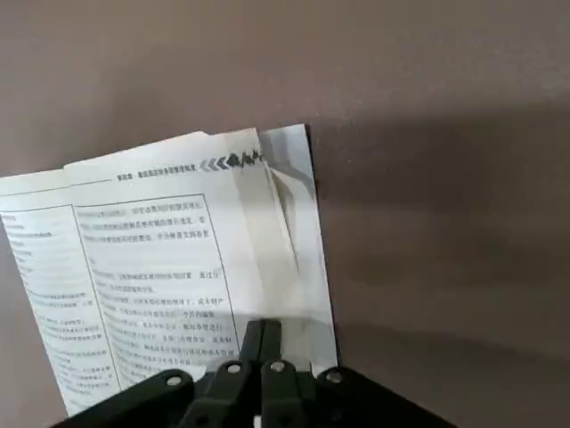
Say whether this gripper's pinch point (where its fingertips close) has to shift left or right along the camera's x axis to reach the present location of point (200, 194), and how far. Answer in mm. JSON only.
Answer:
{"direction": "left", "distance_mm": 30}

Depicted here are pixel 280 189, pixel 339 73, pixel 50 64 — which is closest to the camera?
pixel 339 73

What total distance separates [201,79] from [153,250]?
87mm

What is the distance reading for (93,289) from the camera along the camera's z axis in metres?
0.22

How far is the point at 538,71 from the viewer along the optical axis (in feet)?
0.29

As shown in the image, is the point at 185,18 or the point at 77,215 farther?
the point at 77,215

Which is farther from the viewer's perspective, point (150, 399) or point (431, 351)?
point (431, 351)

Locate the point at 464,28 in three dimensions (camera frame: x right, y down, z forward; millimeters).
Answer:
(50, -52, 96)

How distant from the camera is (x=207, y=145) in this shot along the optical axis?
150mm

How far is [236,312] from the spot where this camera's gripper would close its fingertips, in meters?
0.02

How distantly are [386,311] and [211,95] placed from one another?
0.12 metres

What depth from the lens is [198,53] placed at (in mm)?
158

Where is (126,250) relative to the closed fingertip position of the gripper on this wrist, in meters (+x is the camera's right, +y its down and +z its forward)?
(-0.077, -0.036, 0.029)

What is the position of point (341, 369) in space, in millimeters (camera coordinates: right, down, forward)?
(17, 47, 104)

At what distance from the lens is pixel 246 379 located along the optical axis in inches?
4.12

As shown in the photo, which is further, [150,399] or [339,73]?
[339,73]

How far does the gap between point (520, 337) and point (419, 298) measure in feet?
0.10

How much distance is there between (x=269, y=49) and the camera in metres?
0.14

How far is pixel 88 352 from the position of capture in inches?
9.35

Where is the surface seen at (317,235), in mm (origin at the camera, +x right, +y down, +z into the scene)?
(13, 8, 139)

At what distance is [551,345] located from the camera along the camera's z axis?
10.1 cm

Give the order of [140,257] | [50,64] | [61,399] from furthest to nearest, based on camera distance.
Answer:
[61,399] > [50,64] > [140,257]

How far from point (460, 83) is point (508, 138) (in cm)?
2.1

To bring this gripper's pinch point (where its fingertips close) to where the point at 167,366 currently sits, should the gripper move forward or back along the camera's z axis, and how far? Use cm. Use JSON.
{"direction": "forward", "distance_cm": 3.6}

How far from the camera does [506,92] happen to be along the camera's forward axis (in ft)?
0.31

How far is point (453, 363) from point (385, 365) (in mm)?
27

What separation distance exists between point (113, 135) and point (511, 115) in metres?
0.21
